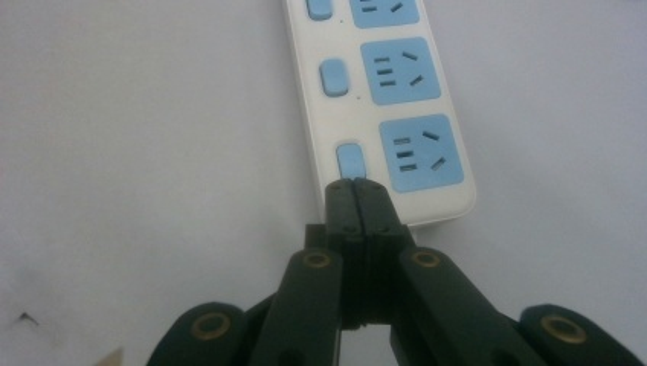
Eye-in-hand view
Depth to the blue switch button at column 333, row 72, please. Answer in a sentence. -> In camera coordinates, the blue switch button at column 333, row 72 has a depth of 15 cm.
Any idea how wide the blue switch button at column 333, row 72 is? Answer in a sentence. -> A grasp on the blue switch button at column 333, row 72 requires a jaw opening of about 1 cm.
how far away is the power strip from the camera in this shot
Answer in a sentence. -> The scene depth at the power strip is 15 cm.
